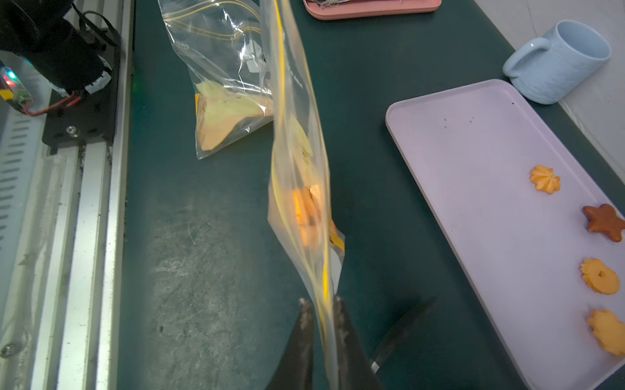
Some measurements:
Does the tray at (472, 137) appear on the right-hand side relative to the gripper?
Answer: Yes.
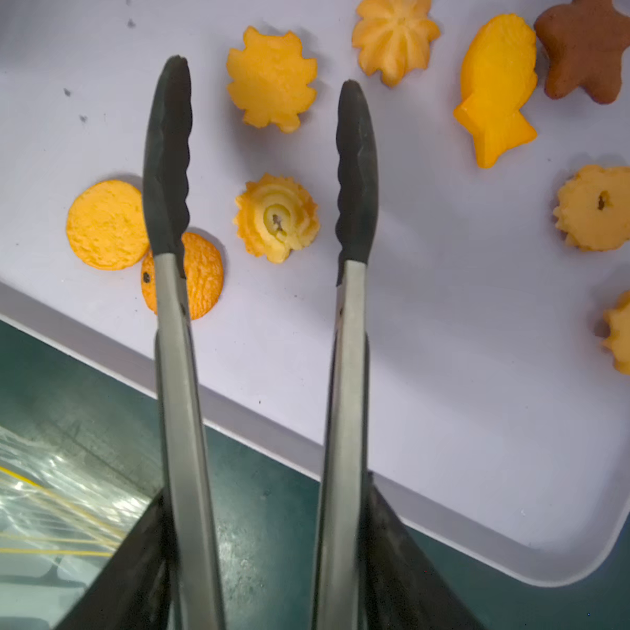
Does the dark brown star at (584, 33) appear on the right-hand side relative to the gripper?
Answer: Yes.
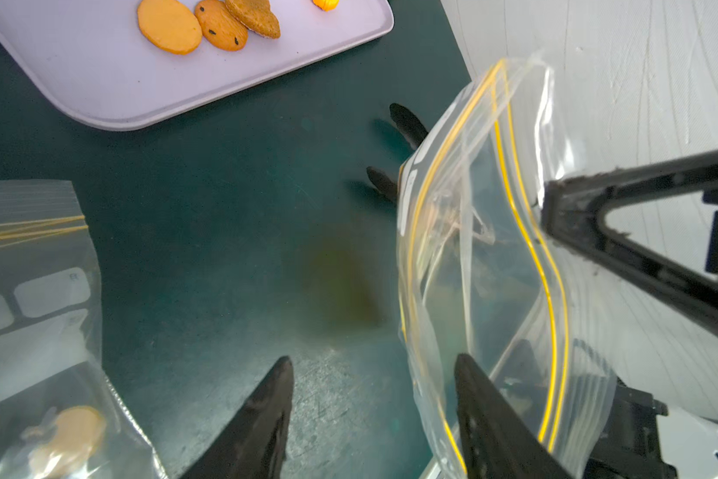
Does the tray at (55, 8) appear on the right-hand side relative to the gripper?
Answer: No.
